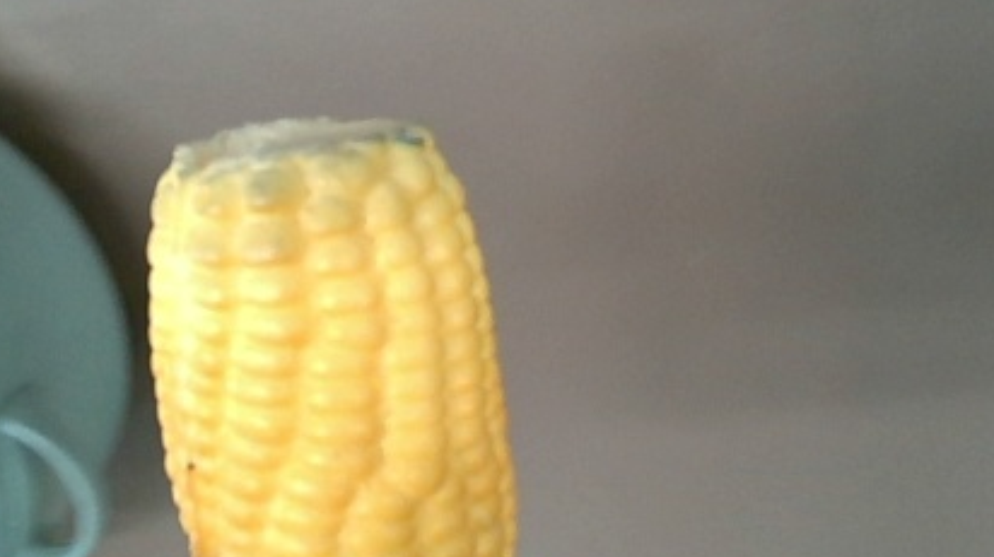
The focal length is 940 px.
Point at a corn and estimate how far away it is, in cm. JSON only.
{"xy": [324, 358], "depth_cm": 10.0}
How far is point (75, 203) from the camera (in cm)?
43.1
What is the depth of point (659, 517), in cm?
45.3
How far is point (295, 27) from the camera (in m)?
0.383
